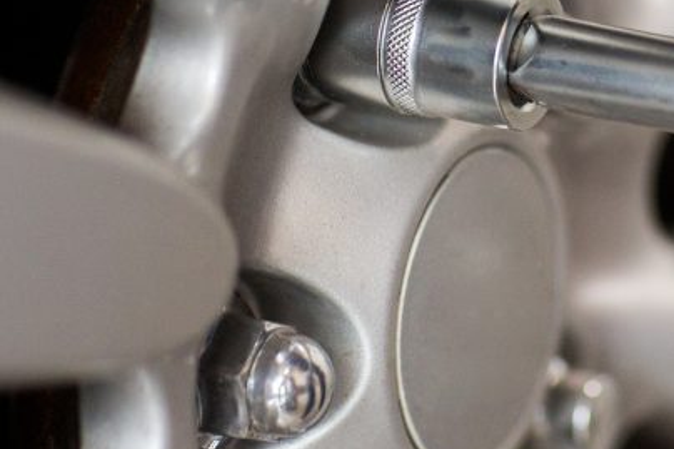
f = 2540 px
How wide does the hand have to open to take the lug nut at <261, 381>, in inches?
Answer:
0.9 inches
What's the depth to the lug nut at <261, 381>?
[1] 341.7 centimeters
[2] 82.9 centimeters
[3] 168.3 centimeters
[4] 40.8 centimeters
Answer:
[4]
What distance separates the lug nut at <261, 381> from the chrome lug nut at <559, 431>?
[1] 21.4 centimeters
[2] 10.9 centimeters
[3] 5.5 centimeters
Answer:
[2]
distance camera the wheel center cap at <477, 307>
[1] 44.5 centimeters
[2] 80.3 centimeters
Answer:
[1]
